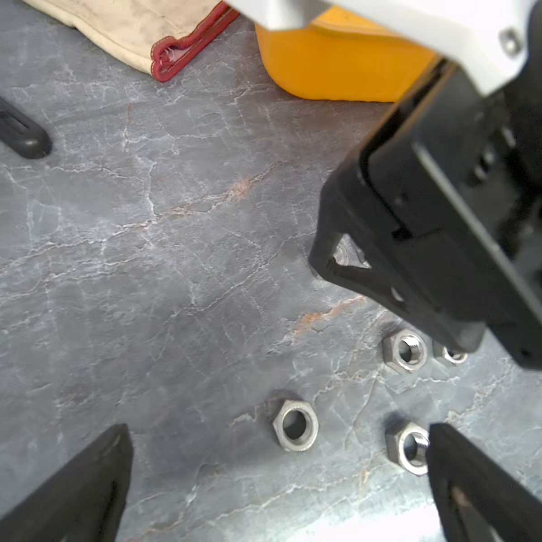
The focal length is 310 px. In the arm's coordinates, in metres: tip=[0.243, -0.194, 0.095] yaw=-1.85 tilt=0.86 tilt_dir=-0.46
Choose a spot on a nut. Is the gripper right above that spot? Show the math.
Nut: pixel (294, 424)
Where the gripper would land: (245, 418)
Gap right in the image ~ 0.029 m
Gap up in the image ~ -0.003 m
Image right, in the arm's axes = (cos(yaw), sin(yaw)) = (cos(-1.85), sin(-1.85)) = (-0.276, -0.961)
Image up, in the arm's axes = (-sin(yaw), cos(yaw)) = (0.961, -0.276)
Move = gap right * image right + gap up * image up = 0.029 * (-0.276, -0.961) + (-0.003) * (0.961, -0.276) = (-0.011, -0.027) m
New position = tip + move = (0.243, -0.194) + (-0.011, -0.027) = (0.232, -0.221) m
Distance to move = sqrt((-0.011)**2 + (-0.027)**2) = 0.029 m
Lined up (within 0.02 m)? 0.029 >= 0.02, so no
